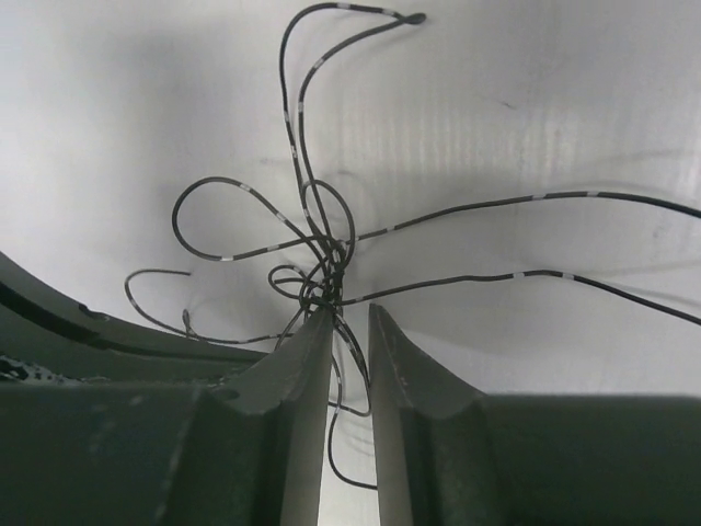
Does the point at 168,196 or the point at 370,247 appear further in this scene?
the point at 168,196

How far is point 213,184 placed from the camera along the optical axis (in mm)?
184

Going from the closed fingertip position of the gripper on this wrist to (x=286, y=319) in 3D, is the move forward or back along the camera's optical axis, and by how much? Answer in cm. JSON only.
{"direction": "forward", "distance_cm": 3.4}

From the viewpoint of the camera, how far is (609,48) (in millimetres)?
110

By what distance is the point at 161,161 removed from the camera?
0.640ft

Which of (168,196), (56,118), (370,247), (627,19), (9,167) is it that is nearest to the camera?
(627,19)

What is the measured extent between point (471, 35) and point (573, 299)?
3.30 inches

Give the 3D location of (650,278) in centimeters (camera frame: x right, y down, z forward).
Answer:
(8.2, 0.5, 11.8)

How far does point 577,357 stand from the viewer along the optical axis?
13.2 cm

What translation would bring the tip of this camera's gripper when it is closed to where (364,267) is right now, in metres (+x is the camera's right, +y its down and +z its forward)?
(0.005, -0.015, 0.010)

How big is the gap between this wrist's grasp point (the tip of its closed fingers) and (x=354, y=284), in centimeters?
1.6

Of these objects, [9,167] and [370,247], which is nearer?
[370,247]

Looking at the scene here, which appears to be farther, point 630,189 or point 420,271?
point 420,271

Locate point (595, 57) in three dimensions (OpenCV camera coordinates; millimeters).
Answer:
(63, -53, 112)

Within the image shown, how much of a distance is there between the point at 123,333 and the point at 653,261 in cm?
14.9

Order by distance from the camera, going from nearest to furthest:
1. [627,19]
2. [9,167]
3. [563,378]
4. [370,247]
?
[627,19] → [563,378] → [370,247] → [9,167]

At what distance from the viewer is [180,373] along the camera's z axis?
0.424 feet

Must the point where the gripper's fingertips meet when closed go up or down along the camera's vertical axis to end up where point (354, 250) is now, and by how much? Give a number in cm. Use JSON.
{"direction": "up", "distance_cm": 2.2}

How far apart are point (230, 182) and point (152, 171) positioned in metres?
0.048

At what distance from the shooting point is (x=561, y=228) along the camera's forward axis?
12.5 centimetres

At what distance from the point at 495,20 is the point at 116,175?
185mm

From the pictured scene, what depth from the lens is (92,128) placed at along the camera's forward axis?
0.695 ft

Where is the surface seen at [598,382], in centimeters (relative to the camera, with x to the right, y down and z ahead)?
(7.6, 3.8, 13.1)

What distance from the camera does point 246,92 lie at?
0.165 meters

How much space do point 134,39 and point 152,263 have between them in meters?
0.102

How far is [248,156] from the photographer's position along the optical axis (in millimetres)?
172
